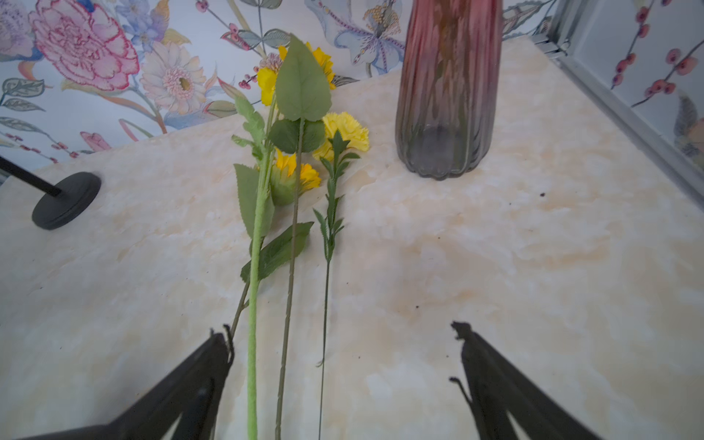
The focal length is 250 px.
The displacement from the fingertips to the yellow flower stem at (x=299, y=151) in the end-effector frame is 6 centimetres left, 2 centimetres up and 23 centimetres forward.
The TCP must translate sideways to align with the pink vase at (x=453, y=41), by 8 centimetres right.
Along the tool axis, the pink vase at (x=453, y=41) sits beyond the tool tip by 17 centimetres.
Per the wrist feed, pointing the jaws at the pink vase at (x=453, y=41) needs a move up.
